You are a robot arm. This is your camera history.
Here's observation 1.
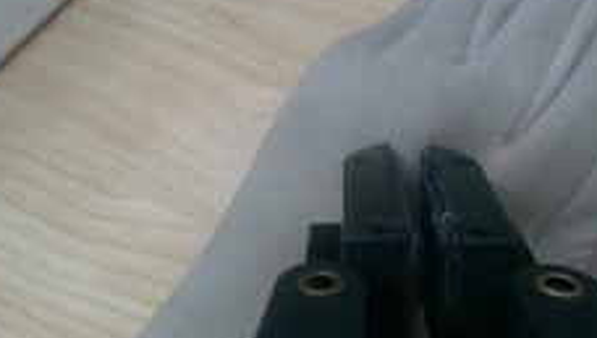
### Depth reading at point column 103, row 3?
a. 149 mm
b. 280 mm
b

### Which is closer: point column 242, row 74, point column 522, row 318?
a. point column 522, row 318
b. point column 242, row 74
a

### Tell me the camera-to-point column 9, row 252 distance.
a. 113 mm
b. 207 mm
b

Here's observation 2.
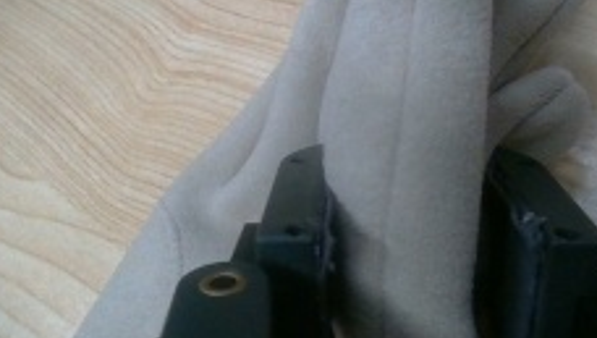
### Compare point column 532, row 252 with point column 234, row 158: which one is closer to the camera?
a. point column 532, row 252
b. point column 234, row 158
a

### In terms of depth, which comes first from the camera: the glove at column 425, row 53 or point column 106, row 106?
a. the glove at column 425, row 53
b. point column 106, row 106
a

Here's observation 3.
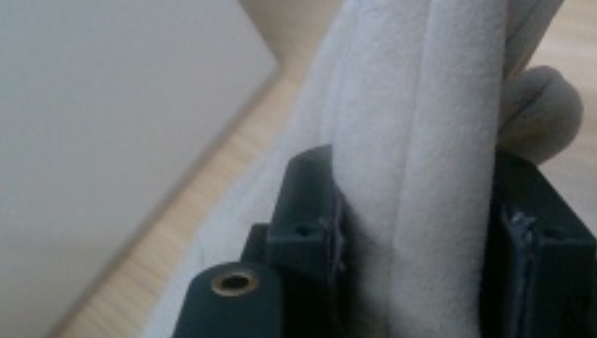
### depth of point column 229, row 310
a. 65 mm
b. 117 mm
a

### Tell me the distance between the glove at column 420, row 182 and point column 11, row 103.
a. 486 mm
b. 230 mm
b

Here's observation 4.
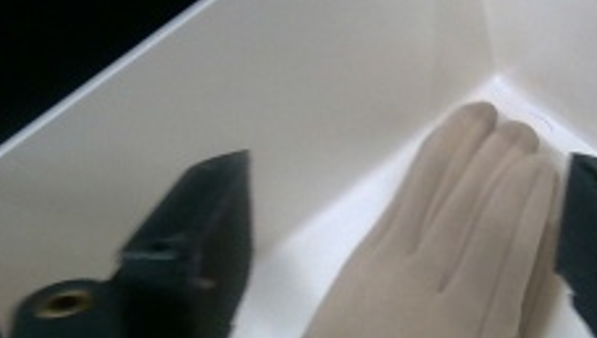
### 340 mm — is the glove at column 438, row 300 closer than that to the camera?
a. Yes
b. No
a

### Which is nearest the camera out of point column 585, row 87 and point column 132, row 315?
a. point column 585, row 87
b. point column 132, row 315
b

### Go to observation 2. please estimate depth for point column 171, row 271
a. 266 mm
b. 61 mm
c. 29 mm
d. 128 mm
d

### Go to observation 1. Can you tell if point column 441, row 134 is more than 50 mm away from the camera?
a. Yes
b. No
a

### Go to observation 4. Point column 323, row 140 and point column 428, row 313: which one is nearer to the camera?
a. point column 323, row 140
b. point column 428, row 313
b

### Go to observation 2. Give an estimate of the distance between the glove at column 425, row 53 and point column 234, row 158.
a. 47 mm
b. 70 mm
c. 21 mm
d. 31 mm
b

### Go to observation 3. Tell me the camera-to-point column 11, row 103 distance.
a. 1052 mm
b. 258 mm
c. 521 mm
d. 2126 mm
b

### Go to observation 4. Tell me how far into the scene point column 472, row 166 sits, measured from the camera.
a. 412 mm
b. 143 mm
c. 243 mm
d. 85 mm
c

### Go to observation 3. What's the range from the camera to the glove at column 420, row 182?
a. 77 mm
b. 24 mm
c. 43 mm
a

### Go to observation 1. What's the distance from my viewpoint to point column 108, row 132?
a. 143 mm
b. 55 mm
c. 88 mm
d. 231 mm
d

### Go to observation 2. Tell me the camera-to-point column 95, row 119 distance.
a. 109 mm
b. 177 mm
b

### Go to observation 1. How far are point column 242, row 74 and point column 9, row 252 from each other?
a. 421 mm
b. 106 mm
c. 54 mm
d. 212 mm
b

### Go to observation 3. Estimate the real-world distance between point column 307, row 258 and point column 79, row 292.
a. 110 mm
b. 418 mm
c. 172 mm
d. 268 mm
d

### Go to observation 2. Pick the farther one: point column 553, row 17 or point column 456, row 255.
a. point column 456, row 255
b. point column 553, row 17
b

